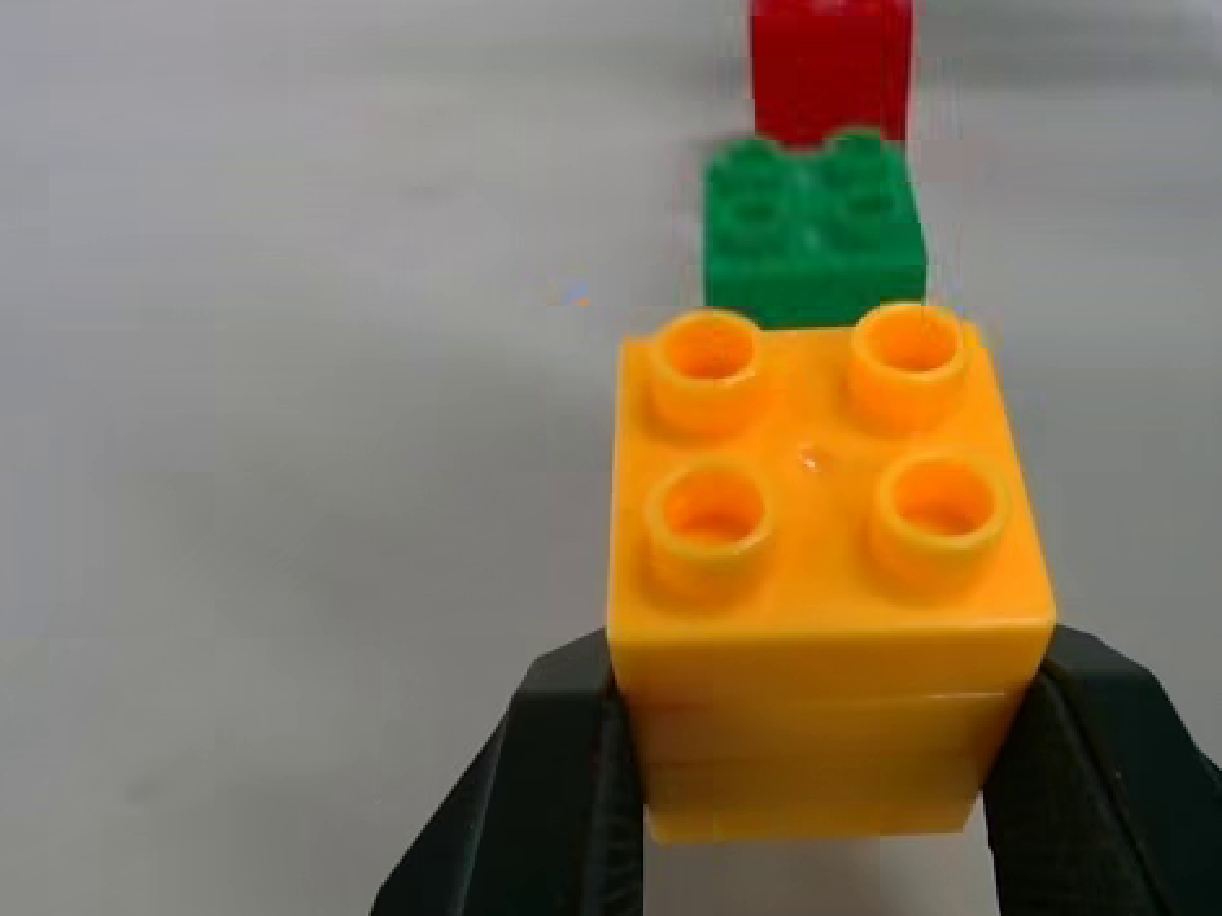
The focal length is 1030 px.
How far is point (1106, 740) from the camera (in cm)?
7.1
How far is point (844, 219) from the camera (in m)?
0.149
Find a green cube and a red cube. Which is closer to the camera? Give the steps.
Green cube: at (813, 245), depth ≈ 15.0 cm
Red cube: at (826, 32), depth ≈ 19.1 cm
Comparison: 15.0 < 19.1
Answer: green cube
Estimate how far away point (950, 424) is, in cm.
8.5
